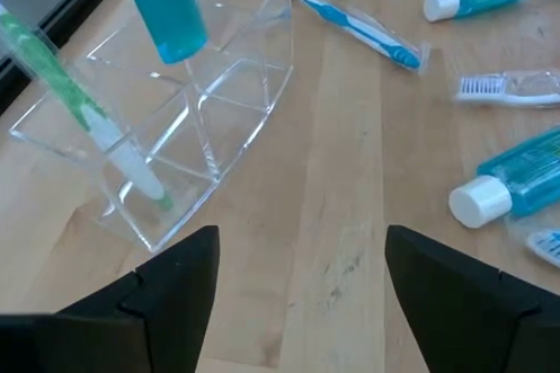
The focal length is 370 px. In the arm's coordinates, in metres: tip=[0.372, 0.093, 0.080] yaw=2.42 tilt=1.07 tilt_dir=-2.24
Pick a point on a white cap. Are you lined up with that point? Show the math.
White cap: at (481, 200)
Spot straight below the gripper: (307, 330)
Offset right in the image ≈ 0.092 m
Offset up in the image ≈ 0.053 m
Image right, in the arm's axes = (cos(yaw), sin(yaw)) = (cos(2.42), sin(2.42)) = (-0.751, 0.661)
Image up, in the arm's axes = (-sin(yaw), cos(yaw)) = (-0.661, -0.751)
Move = offset right * image right + offset up * image up = 0.092 * (-0.751, 0.661) + 0.053 * (-0.661, -0.751) = (-0.104, 0.021) m
New position = tip + move = (0.372, 0.093) + (-0.104, 0.021) = (0.268, 0.114) m
Distance to move = sqrt((-0.104)^2 + 0.021^2) = 0.106 m
Lined up (within 0.02 m)? 0.106 >= 0.02, so no
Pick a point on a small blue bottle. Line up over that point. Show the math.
Small blue bottle: at (559, 160)
Spot straight below the gripper: (307, 330)
Offset right in the image ≈ 0.140 m
Offset up in the image ≈ 0.074 m
Image right, in the arm's axes = (cos(yaw), sin(yaw)) = (cos(2.42), sin(2.42)) = (-0.751, 0.661)
Image up, in the arm's axes = (-sin(yaw), cos(yaw)) = (-0.661, -0.751)
Move = offset right * image right + offset up * image up = 0.140 * (-0.751, 0.661) + 0.074 * (-0.661, -0.751) = (-0.154, 0.037) m
New position = tip + move = (0.372, 0.093) + (-0.154, 0.037) = (0.218, 0.130) m
Distance to move = sqrt((-0.154)^2 + 0.037^2) = 0.158 m
Lined up to begin with (within 0.02 m)? 0.158 >= 0.02, so no
